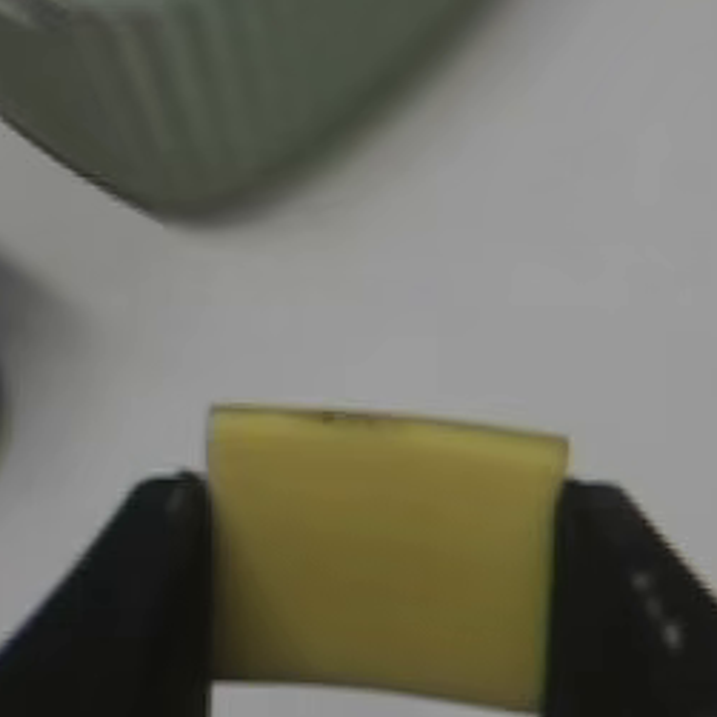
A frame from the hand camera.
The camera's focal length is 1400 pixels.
width (the yellow eraser @ x=387, y=544): 26mm
